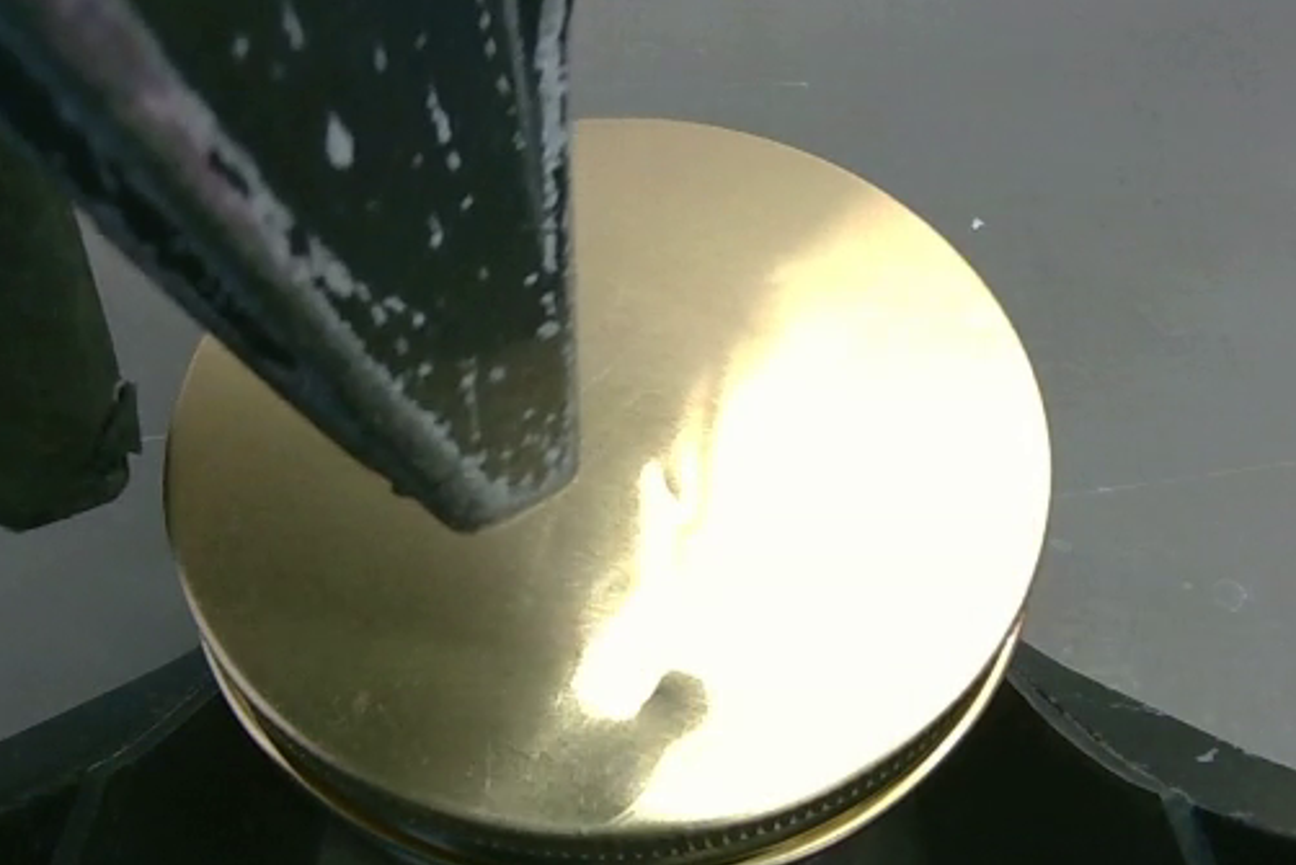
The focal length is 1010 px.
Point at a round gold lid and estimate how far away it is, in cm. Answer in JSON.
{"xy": [773, 584], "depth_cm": 8.3}
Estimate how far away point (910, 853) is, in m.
0.132
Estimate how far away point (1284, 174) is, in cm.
20.6
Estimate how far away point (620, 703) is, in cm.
7.8
